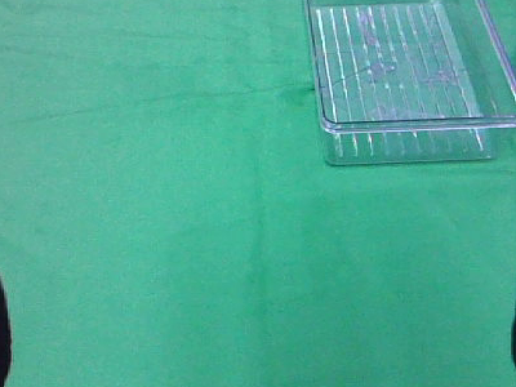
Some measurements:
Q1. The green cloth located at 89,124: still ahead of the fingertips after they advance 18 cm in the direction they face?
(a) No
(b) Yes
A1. b

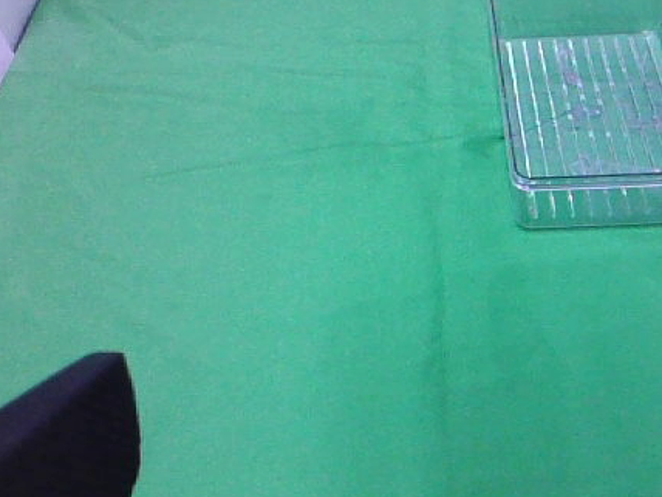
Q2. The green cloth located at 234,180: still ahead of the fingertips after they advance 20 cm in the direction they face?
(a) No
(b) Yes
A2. b

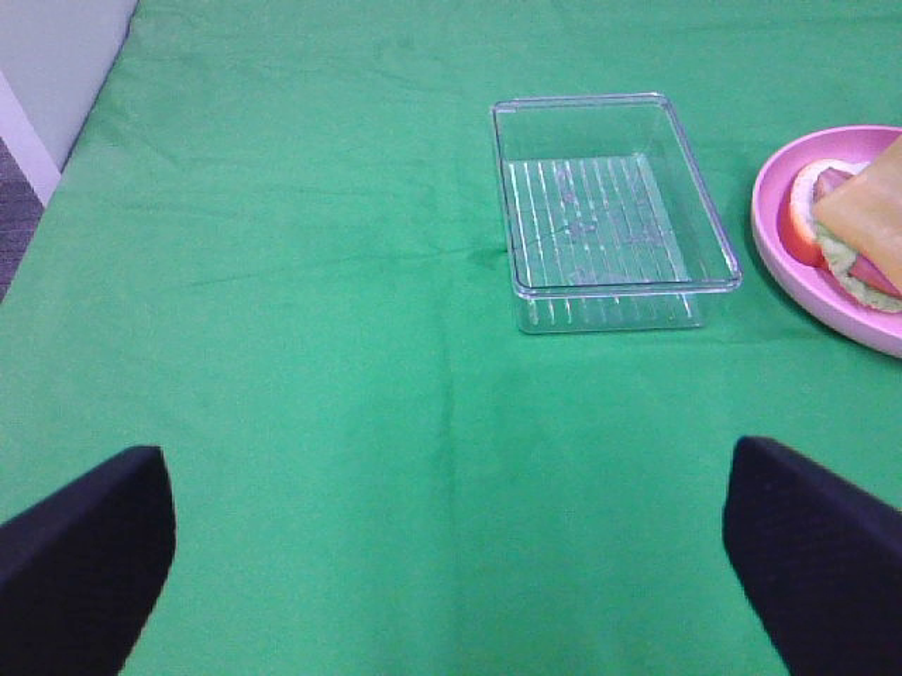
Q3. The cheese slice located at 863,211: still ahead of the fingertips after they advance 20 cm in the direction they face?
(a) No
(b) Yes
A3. b

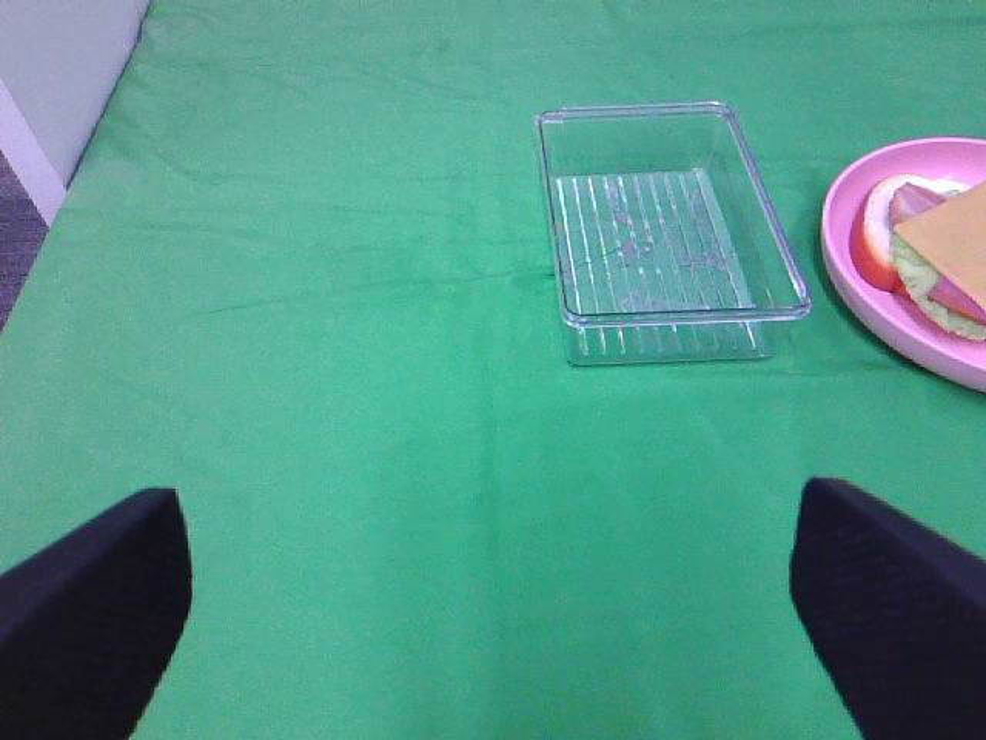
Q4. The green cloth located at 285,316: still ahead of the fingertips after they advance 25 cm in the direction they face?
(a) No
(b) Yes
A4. b

